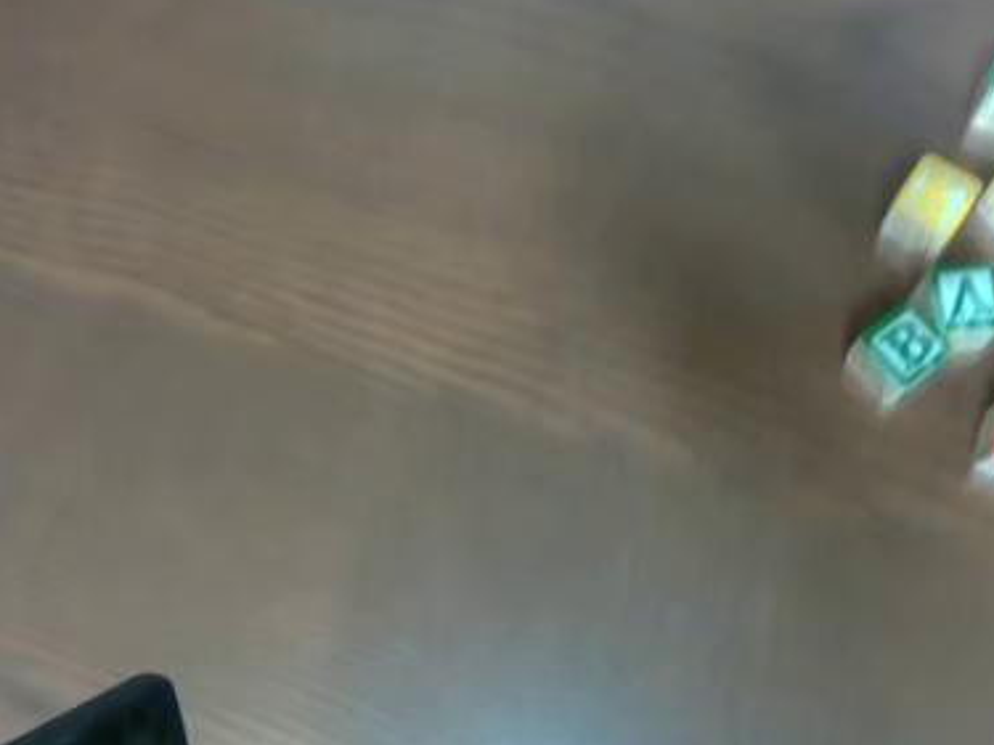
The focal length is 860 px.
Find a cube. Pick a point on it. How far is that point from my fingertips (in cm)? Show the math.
Where the fingertips would meet: pixel (583, 728), depth: about 9.5 cm
Cube: pixel (894, 359), depth: about 37.3 cm
Ahead = object depth - fingertip depth = 37.3 - 9.5 = 27.8 cm
Right of the fingertips: about 13.2 cm
Down from the fingertips: about -6.1 cm
Distance = sqrt(ahead^2 + right^2 + down^2) = sqrt(27.8^2 + 13.2^2 + (-6.1)^2) = 31.4 cm
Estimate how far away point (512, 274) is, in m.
0.427
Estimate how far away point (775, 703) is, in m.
0.371
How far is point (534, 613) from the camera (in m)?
0.387
